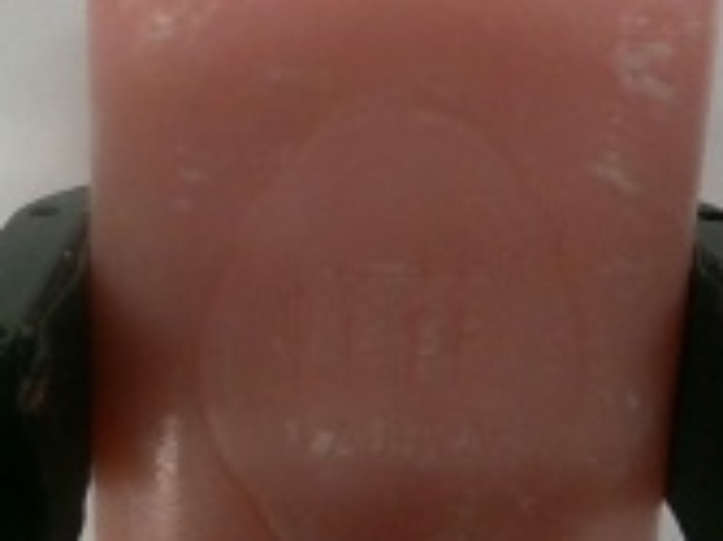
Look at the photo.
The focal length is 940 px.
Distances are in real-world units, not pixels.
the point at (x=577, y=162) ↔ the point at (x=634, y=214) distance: 0.6 centimetres
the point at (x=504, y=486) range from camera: 7.7 centimetres
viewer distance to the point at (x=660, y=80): 7.0 centimetres
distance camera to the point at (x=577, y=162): 7.0 centimetres
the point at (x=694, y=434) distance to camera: 7.8 centimetres
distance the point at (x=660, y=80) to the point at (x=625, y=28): 0.5 centimetres
